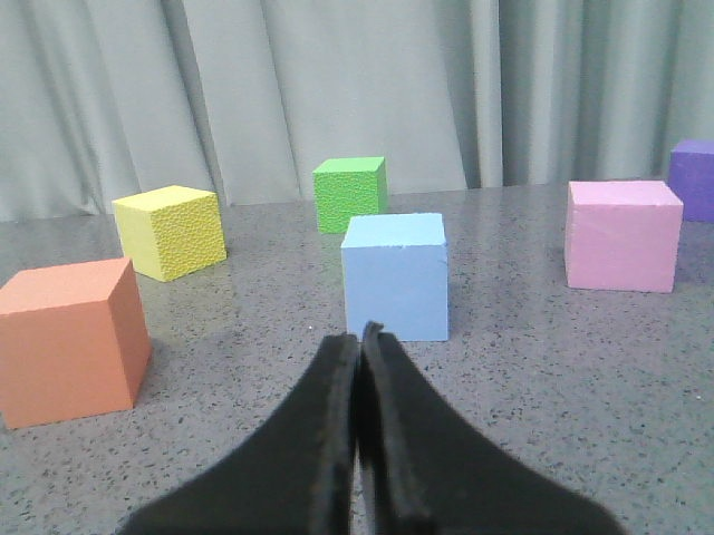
estimated depth of the point at <643, 444> = 231 millimeters
estimated depth of the point at <283, 94> = 620 millimeters
estimated depth of the point at <34, 309> = 256 millimeters
estimated depth of the point at <445, 388> = 278 millimeters
estimated depth of the point at <186, 71> = 620 millimeters
estimated depth of the point at <55, 85> = 625 millimeters
